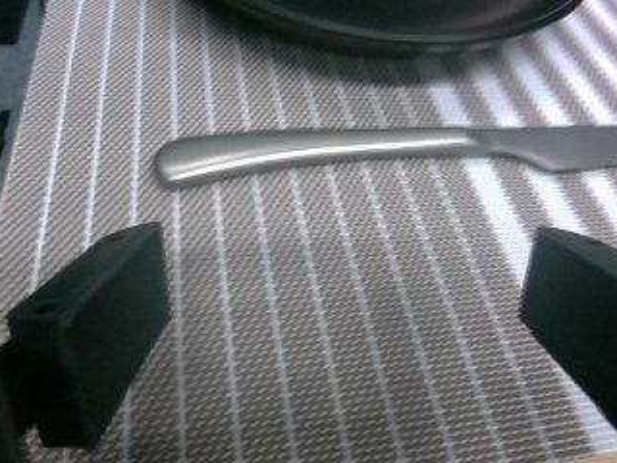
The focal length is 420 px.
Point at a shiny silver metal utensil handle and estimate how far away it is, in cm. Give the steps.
Location: (199, 159)
Opposite edges: (155, 166), (469, 131)
Span in pixels = √((469 - 155)² + (166 - 131)²) = 316 px
Physical span ≈ 11.5 cm
Depth = focal length · physical span / span in pixels = 420 · 11.5 / 316 = 15.3 cm
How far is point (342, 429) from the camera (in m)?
0.10
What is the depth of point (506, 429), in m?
0.11
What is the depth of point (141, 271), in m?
0.08
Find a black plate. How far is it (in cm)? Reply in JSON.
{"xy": [484, 18], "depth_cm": 17.5}
